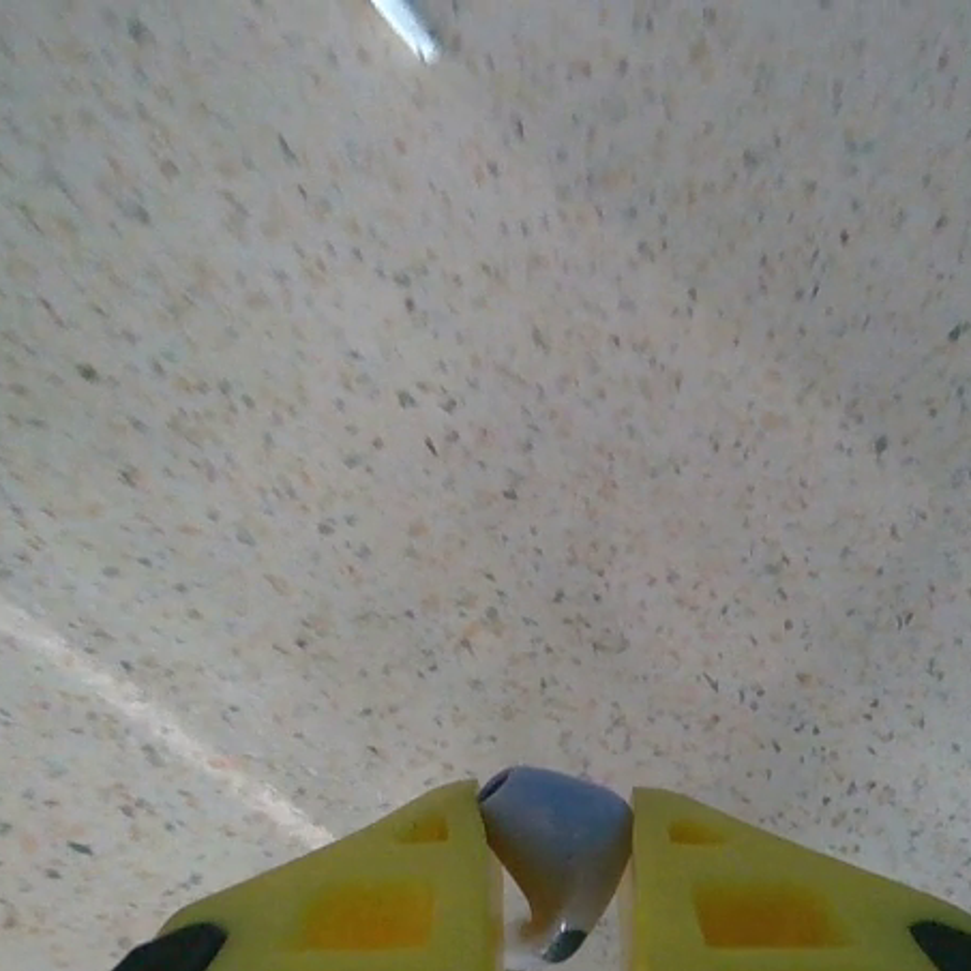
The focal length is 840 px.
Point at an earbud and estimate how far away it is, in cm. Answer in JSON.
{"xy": [558, 830], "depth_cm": 8.5}
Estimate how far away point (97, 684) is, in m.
0.192
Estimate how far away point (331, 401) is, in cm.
18.9
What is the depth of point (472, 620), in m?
0.196
